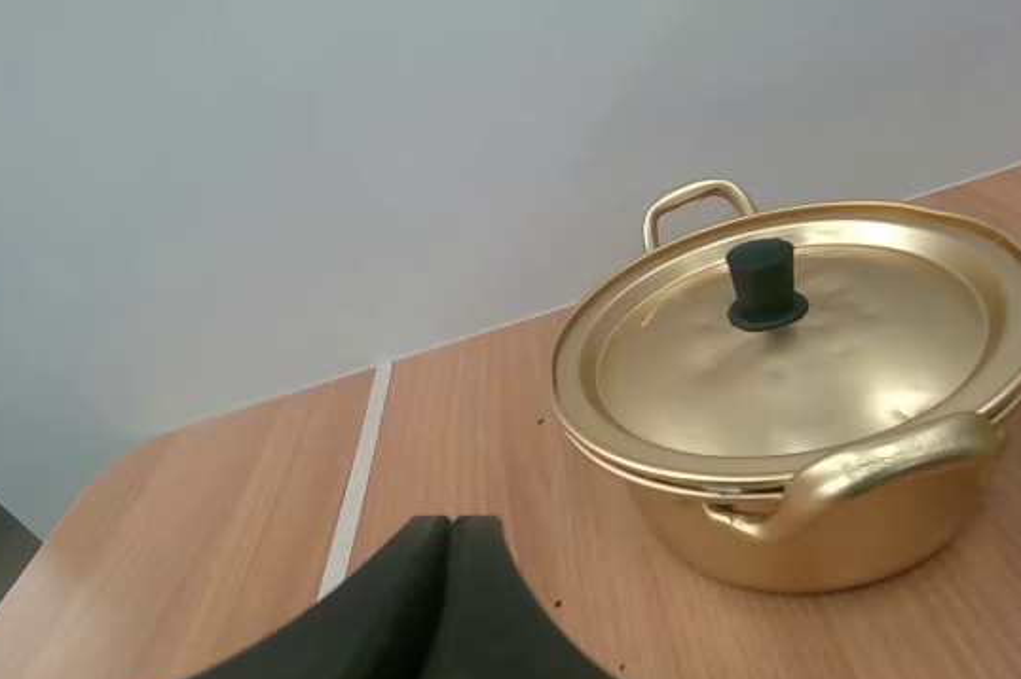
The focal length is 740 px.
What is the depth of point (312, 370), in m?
0.50
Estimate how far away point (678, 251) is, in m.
0.32
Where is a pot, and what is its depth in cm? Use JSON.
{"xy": [799, 378], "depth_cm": 22.7}
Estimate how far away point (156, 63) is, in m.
0.39
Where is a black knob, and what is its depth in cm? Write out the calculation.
Position in the image: (761, 264)
Opposite edges: (766, 239), (769, 328)
Apparent size = sqrt((769 - 766)^2 + (328 - 239)^2) = 89 px
Actual size: about 3.0 cm
Distance from the camera = focal length * actual size / apparent size = 740 * 3.0 / 89 = 24.9 cm
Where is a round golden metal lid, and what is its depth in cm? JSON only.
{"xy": [930, 317], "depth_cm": 23.3}
